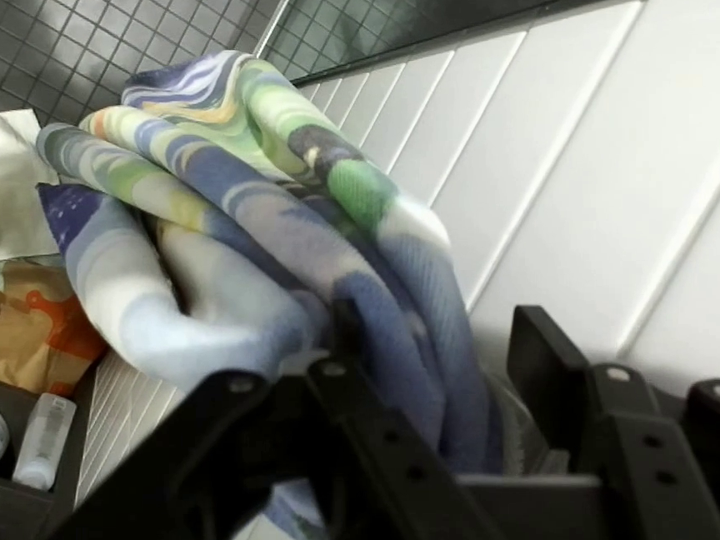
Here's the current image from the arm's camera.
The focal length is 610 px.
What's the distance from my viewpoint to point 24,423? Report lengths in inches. The depth is 37.2 in.
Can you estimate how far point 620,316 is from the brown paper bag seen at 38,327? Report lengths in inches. Roughly 41.5 in in a straight line.
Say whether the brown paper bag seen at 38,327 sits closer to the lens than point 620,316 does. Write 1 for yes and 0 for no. 0
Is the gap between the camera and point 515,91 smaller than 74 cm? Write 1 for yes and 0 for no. 1
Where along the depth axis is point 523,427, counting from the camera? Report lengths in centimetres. Looks like 18.7 cm.
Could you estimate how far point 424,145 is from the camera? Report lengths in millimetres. Estimated at 360 mm.
